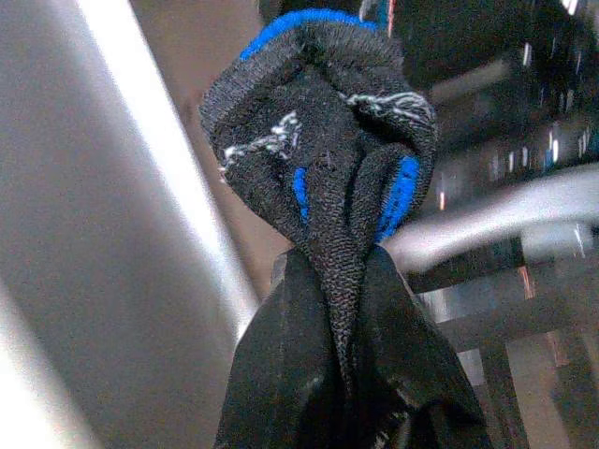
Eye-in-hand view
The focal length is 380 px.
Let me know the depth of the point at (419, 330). 6.3 centimeters
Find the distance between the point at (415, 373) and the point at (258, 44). 9.1 centimeters
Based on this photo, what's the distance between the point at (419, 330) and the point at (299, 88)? 6.7 centimeters
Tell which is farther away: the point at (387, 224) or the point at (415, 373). the point at (387, 224)
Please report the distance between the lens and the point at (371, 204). 8.0 centimeters
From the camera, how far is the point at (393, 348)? 6.0 centimeters
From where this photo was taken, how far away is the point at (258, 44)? 10.5 centimeters
